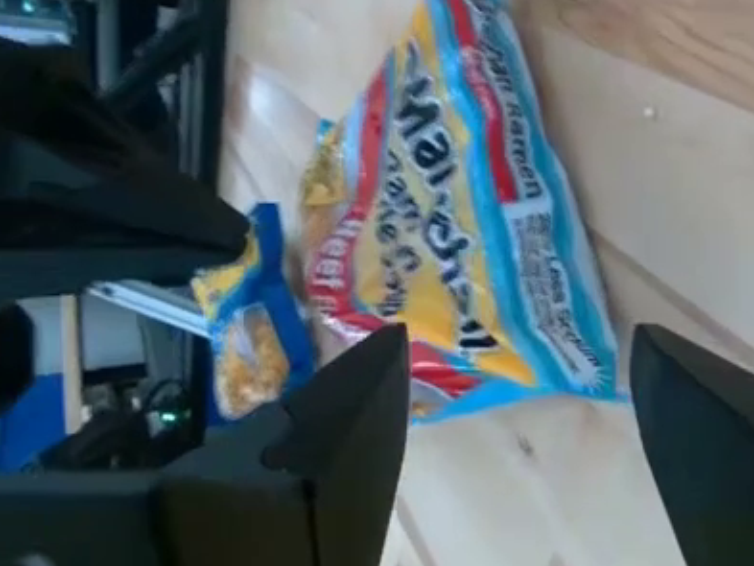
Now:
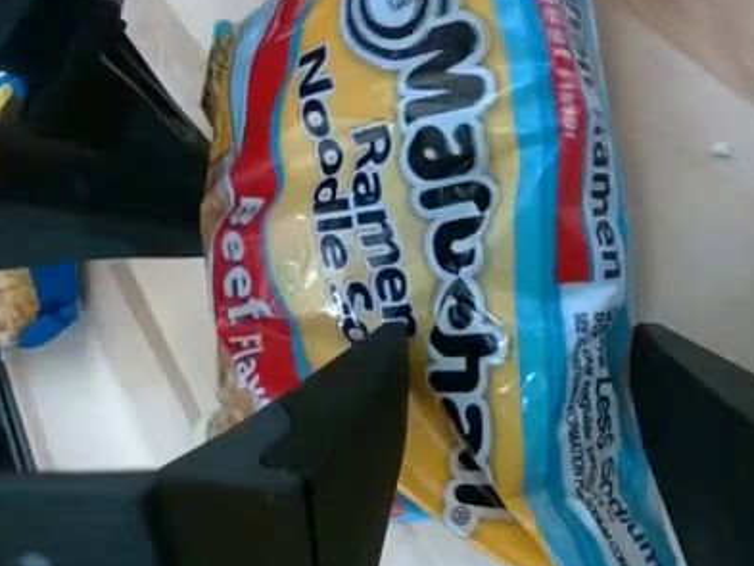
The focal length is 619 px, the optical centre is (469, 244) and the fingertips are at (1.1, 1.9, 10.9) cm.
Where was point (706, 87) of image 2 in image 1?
[632, 72]
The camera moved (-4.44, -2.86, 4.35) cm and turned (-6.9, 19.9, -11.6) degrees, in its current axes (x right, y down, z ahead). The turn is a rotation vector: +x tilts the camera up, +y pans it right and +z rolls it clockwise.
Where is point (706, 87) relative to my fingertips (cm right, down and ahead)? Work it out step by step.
Match in image 1: (632, 72)
Lens distortion: small
Corrected for the turn = (632, 72) rotated by (6.9, -19.9, 11.6) degrees = (455, 12)
Parallax in x = 455 - 706 = -251 px
Pixels from centre = 455 - 469 = -14 px
Depth = (focal length · move right - pixels from centre · move ahead) / parallax = (619 · (-4.44) - (-14) · 4.35) / (-251) = (-2748.36 - (-60.9)) / (-251) = -2687.46 / (-251) = 10.7 cm
Right of the camera = (x - centre x) · depth / focal length = (706 - 469) · 10.7 / 619 = 4.1 cm
Down from the camera = (y - centre y) · depth / focal length = (87 - 244) · 10.7 / 619 = -2.7 cm
Offset = (right, down, depth) - fingertips = (4.1, -2.7, 10.7) - (1.1, 1.9, 10.9) = (3.0, -4.6, -0.2) cm
Would closing now pinch that exact spot? no
